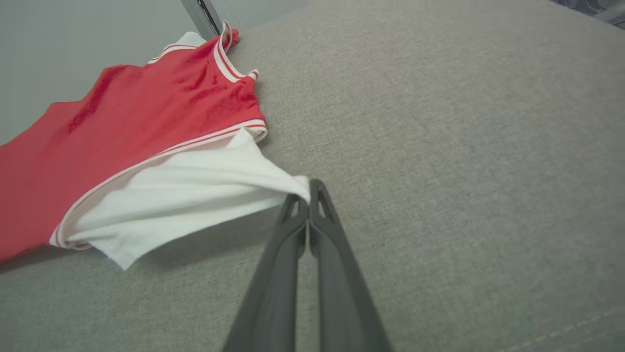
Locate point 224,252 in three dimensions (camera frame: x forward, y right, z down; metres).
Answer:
(0.136, -0.050, 0.045)

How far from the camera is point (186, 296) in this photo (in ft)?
0.416

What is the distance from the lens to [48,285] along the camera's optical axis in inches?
6.16

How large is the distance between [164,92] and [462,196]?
0.911 ft

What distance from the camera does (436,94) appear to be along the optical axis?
0.532 feet

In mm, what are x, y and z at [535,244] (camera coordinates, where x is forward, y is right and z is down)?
(100, 99, 31)

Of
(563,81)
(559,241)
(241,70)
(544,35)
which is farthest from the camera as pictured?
(241,70)

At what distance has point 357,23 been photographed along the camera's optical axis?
0.844ft

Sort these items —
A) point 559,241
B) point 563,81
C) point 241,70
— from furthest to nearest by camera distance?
point 241,70 → point 563,81 → point 559,241

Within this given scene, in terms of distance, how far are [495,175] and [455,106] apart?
0.176 ft

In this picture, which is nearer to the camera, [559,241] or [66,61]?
[559,241]

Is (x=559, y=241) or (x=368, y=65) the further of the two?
(x=368, y=65)

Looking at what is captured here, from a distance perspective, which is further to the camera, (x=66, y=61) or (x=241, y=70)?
(x=66, y=61)

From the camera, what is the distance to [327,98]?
18.7 cm

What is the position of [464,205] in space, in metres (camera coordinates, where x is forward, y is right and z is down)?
(0.118, 0.077, 0.016)

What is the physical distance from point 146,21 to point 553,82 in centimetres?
80.1

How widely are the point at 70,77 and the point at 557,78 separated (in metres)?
1.005

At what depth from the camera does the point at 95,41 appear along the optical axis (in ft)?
1.961

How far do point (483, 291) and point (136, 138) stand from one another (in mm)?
267

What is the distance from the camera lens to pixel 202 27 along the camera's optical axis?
0.631 m

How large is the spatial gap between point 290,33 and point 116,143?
8.88 inches

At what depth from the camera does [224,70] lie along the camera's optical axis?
0.236m

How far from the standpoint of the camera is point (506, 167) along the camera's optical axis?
122mm
